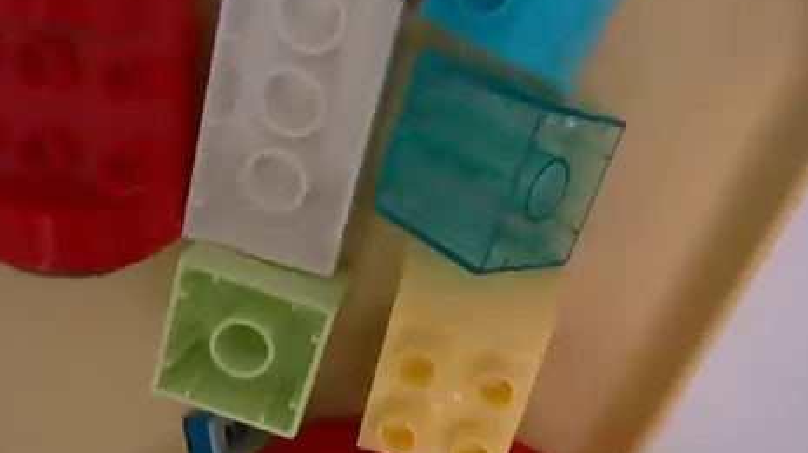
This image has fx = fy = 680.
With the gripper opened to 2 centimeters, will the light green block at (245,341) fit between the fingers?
No.
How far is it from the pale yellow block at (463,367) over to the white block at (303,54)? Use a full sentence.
A string stretched from the pale yellow block at (463,367) to the white block at (303,54) would measure 6.9 centimeters.
